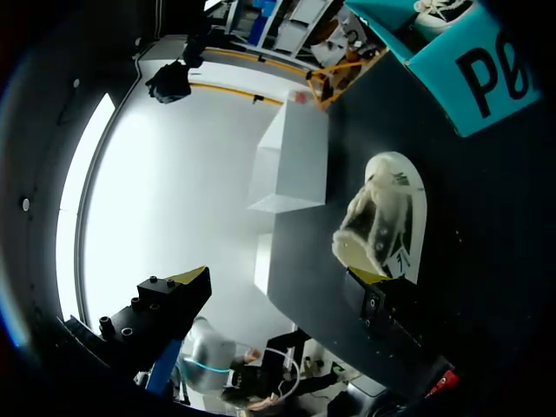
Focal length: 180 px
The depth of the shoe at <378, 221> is 192 mm.
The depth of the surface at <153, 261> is 1372 mm.
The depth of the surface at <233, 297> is 1557 mm.
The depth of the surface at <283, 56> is 1675 mm.
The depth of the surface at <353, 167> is 386 mm.
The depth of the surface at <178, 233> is 1498 mm.
